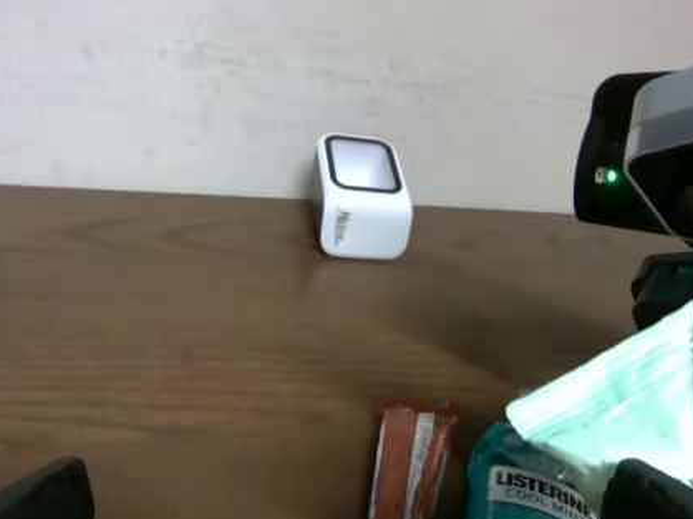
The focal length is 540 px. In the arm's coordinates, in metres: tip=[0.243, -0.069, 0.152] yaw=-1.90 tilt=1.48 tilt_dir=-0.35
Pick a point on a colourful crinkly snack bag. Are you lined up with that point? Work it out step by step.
Colourful crinkly snack bag: pixel (415, 428)
Where the gripper would land if lowered vertically: below the picture
Offset right in the picture ≈ 0.070 m
Offset up in the picture ≈ 0.166 m
Picture right, in the arm's axes = (cos(yaw), sin(yaw)) = (cos(-1.90), sin(-1.90)) = (-0.323, -0.946)
Picture up, in the arm's axes = (-sin(yaw), cos(yaw)) = (0.946, -0.323)
Move = offset right * picture right + offset up * picture up = 0.070 * (-0.323, -0.946) + 0.166 * (0.946, -0.323) = (0.134, -0.120) m
Goal = tip + move = (0.243, -0.069) + (0.134, -0.120) = (0.377, -0.189) m
Length of the move = sqrt(0.134^2 + (-0.120)^2) = 0.180 m
Lined up (within 0.02 m)? 0.180 >= 0.02, so no
